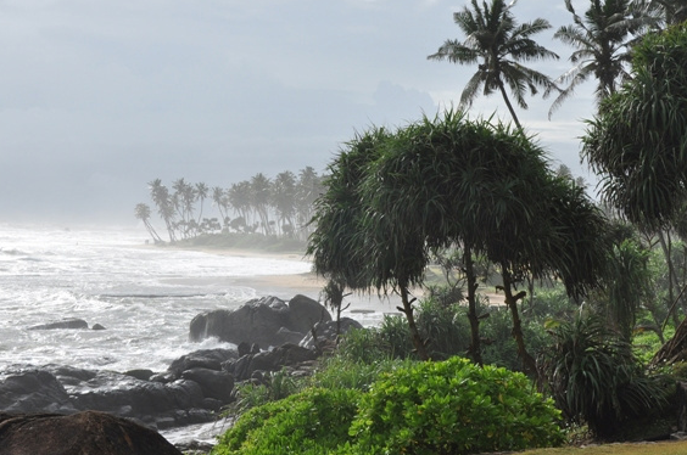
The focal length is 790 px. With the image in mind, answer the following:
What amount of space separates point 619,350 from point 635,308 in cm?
1091

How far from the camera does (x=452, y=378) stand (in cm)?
917

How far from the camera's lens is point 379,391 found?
9.72 metres

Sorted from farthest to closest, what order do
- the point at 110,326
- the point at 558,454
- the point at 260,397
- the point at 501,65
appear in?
the point at 110,326, the point at 501,65, the point at 260,397, the point at 558,454

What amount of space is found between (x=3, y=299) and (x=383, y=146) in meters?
39.3

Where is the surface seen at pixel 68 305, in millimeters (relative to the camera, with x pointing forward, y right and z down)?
(47400, -16600, 4749)

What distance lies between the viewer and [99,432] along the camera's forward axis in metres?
6.40

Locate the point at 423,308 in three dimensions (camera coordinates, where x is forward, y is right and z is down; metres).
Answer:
(24.39, 2.45, 2.49)

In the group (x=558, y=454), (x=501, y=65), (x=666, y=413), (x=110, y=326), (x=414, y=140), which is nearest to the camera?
(x=558, y=454)

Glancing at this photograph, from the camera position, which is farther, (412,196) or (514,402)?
(412,196)

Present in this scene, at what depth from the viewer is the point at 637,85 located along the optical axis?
14.8 m

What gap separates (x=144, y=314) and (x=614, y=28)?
1175 inches

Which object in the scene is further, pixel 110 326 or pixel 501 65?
pixel 110 326

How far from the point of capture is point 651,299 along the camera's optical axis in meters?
24.4

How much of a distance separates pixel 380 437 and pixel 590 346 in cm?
479

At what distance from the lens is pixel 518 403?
9.27 metres

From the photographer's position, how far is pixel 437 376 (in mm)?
9459

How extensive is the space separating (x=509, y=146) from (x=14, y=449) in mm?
11257

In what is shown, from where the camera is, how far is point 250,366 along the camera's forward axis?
2782 centimetres

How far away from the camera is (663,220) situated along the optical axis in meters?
15.4

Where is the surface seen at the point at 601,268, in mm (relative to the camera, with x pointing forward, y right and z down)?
(17325, 5615, 888)

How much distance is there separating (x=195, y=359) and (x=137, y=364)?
4814 mm

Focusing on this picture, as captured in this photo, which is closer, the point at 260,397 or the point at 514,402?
the point at 514,402
